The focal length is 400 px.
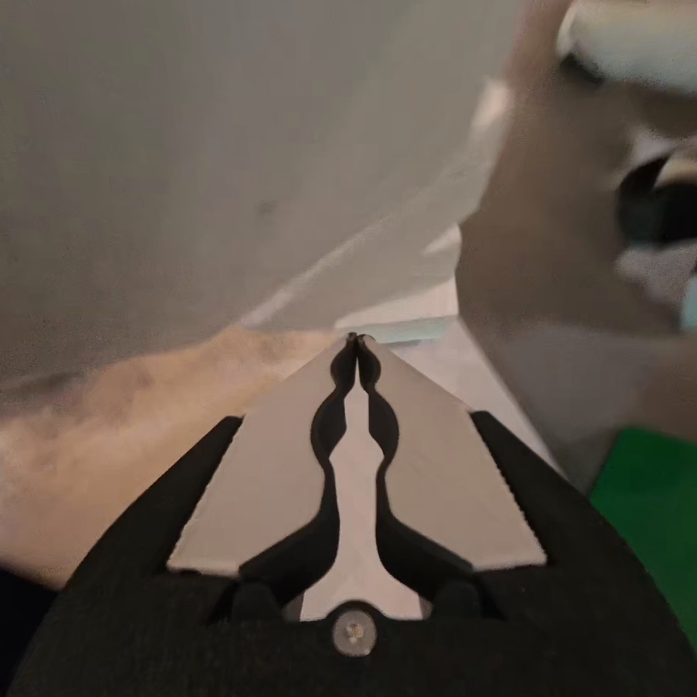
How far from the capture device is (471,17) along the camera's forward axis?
0.096m

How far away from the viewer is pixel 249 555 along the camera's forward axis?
0.063 m

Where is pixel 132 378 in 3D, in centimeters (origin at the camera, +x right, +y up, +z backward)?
(-11.9, -1.9, -22.1)

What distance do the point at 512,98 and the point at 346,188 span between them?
176 millimetres

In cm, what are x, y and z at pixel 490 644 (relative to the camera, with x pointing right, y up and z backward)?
(1.8, -3.8, -4.7)

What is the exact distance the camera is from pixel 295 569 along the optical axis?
0.066 metres

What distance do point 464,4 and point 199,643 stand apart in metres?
0.128

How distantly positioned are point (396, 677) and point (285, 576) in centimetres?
2.7

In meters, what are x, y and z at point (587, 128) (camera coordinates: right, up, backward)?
(0.118, 0.107, -0.202)

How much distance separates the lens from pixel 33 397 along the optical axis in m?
0.216

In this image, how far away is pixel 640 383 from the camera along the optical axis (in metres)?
0.210

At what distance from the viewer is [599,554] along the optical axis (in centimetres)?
6.2

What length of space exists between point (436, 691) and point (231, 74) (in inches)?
2.95

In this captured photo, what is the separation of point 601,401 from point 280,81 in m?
0.226

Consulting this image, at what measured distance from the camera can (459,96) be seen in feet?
0.313

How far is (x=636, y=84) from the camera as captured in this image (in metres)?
0.199

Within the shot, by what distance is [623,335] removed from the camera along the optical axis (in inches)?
8.21
